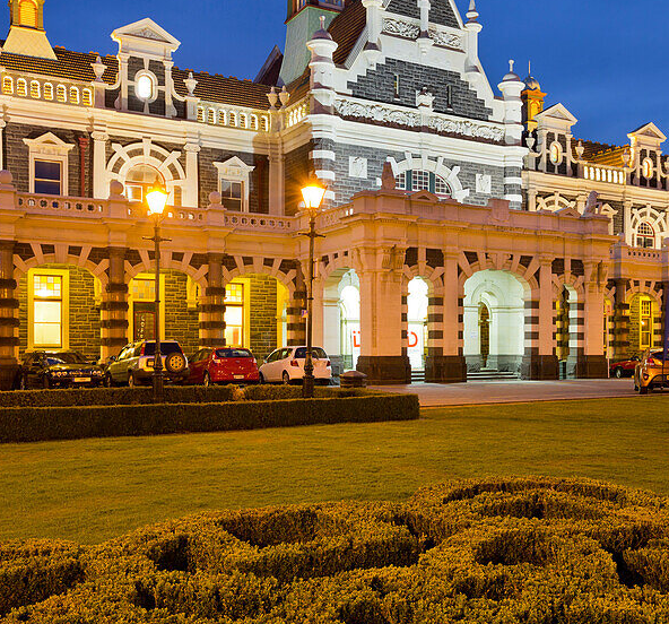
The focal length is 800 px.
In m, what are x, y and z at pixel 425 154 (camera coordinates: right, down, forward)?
(4.60, -7.94, 39.66)

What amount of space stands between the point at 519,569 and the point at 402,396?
13.9 meters

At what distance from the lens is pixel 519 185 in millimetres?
41973

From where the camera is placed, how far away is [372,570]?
19.1ft

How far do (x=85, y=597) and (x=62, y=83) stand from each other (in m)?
35.7

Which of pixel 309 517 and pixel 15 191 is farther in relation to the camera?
pixel 15 191

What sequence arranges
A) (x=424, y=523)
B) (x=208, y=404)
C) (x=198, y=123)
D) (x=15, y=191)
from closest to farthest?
(x=424, y=523), (x=208, y=404), (x=15, y=191), (x=198, y=123)

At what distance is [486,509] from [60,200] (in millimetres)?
29472

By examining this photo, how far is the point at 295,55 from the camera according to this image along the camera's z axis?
152ft

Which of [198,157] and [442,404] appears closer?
[442,404]

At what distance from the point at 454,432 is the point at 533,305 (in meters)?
21.6

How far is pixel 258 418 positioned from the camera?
60.5ft

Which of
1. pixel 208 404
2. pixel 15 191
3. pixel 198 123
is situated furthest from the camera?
pixel 198 123

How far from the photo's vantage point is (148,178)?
127 ft

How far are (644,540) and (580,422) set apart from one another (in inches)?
476

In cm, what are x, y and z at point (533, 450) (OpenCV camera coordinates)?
(344, 238, 1355)

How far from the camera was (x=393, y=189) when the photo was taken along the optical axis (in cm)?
3264

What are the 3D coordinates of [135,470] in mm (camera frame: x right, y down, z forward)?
(-2937, 2367, 12688)

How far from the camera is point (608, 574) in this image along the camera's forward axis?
17.9 ft

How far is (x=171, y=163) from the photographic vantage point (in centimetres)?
3924

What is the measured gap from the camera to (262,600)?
5464 millimetres

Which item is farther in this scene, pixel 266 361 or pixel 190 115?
pixel 190 115

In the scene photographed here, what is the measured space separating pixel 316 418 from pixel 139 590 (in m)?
13.4
